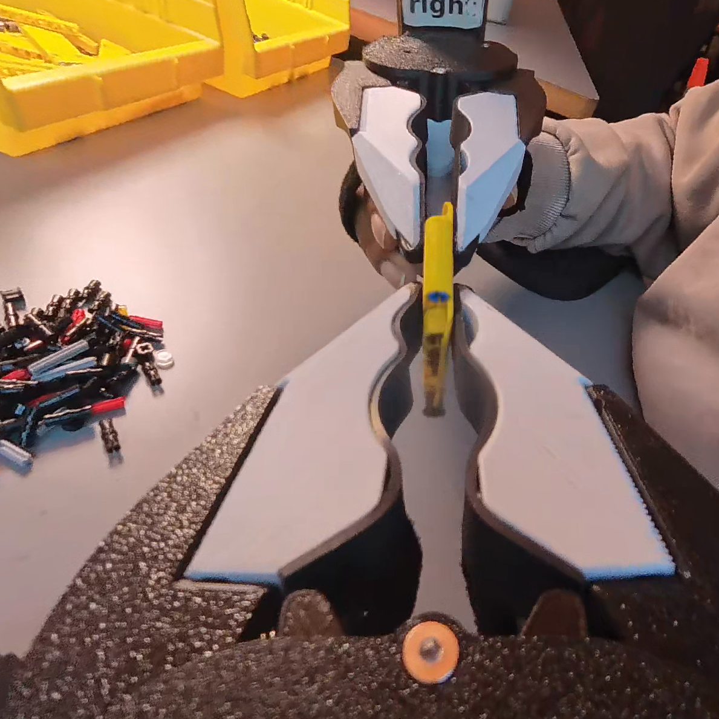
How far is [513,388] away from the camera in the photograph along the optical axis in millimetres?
92

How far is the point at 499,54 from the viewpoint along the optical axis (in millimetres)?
217

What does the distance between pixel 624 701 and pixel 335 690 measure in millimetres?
29

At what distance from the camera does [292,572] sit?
0.067m

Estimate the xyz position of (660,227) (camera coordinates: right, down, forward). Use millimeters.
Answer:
(241, -106, 348)

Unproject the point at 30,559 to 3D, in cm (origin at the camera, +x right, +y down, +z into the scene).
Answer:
(-11.1, 6.9, 19.6)

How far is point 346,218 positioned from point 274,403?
7.01 inches

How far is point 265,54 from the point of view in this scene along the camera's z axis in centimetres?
46.8

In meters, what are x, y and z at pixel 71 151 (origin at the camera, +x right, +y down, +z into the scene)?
(-0.195, -0.147, 0.378)

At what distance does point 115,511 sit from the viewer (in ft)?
0.692

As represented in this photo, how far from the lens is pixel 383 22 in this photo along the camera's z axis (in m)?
0.613

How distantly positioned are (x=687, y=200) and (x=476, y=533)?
362 mm

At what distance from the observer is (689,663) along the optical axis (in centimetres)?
5.0

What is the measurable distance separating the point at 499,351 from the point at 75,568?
6.86 inches

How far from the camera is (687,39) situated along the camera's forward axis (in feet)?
2.849

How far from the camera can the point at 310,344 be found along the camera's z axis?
11.39 inches
